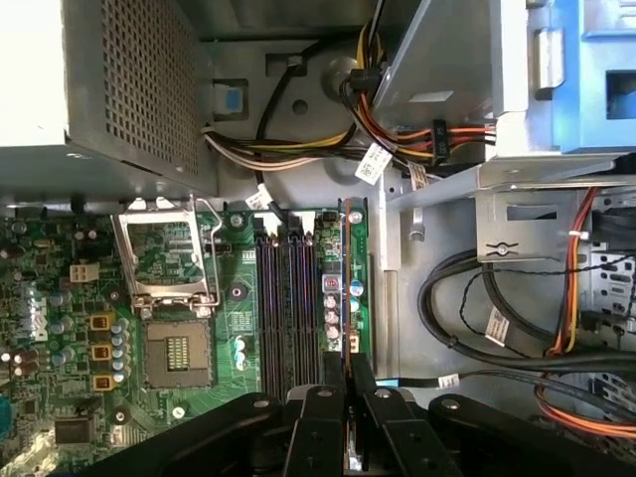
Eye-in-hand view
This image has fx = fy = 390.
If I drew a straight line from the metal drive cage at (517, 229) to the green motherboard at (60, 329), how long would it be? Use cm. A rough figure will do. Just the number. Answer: 26
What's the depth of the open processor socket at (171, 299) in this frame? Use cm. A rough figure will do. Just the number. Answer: 23
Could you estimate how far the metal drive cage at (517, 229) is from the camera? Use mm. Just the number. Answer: 198
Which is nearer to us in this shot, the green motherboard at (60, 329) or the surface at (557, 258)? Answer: surface at (557, 258)
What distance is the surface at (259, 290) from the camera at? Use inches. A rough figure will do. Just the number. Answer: 9
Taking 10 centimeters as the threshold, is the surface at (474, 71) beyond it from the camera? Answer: yes
